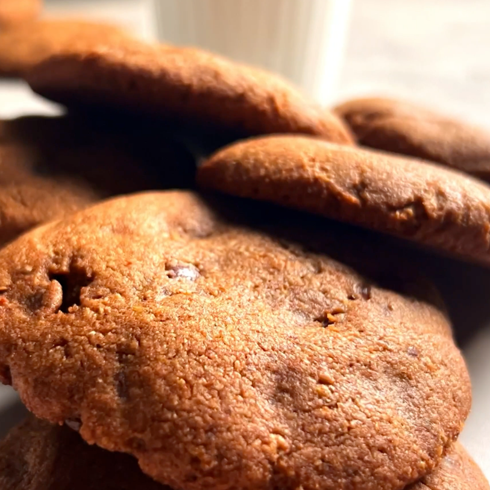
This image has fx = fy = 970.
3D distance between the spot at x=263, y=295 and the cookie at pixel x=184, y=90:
0.046 m
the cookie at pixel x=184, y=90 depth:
0.189 m
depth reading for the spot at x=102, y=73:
0.190 m
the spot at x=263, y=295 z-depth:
0.169 m
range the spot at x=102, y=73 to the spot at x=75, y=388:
0.069 m
